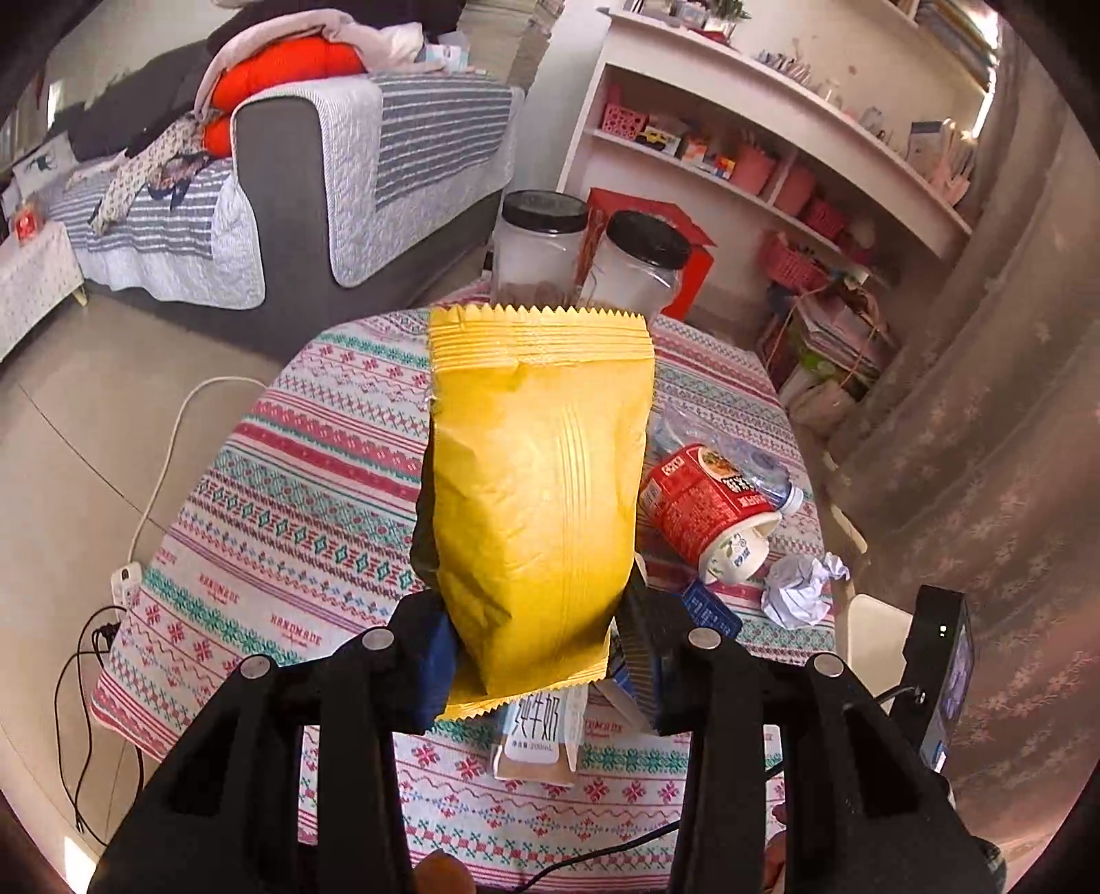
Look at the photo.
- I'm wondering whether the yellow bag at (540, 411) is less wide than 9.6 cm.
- yes
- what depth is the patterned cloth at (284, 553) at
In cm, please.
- Estimated at 26.2 cm.
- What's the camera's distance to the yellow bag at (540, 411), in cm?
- I'd say 7.9 cm.
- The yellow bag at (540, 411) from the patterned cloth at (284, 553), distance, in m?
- It's about 0.274 m.
